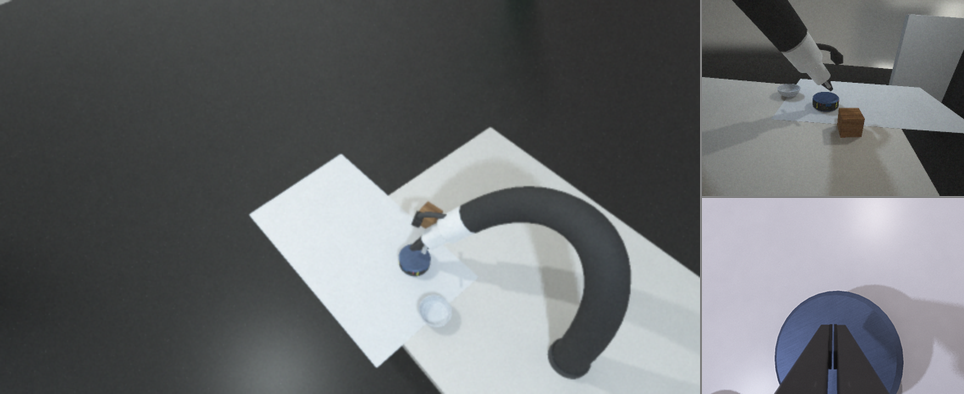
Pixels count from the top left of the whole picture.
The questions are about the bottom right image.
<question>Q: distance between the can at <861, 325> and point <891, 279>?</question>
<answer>distance from the can at <861, 325> to point <891, 279> is roughly 0.057 m</answer>
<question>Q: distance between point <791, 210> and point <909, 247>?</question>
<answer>distance from point <791, 210> to point <909, 247> is roughly 0.125 m</answer>
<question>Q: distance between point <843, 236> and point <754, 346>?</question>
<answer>distance from point <843, 236> to point <754, 346> is roughly 0.132 m</answer>
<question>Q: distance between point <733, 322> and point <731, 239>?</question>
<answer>distance from point <733, 322> to point <731, 239> is roughly 0.094 m</answer>
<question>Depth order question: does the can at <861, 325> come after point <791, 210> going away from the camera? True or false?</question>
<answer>false</answer>
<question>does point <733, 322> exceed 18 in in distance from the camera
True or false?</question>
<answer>false</answer>
